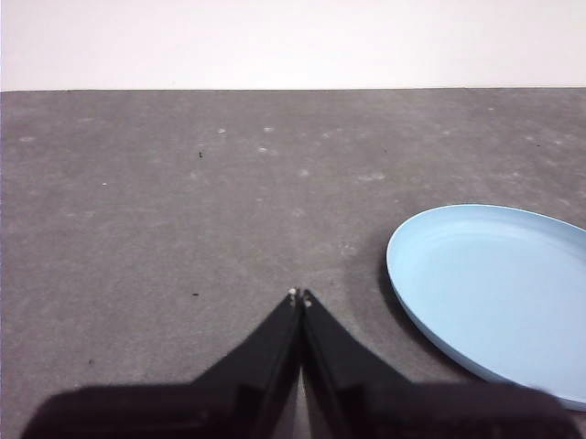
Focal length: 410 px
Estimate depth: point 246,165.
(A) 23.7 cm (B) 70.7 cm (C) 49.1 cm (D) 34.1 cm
C
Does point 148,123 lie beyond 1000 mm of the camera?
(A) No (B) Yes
A
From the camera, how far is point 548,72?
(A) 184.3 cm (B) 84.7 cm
B
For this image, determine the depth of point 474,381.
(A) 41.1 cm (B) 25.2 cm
B
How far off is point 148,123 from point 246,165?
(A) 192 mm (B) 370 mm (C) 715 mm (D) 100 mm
A
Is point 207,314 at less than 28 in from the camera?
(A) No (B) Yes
B
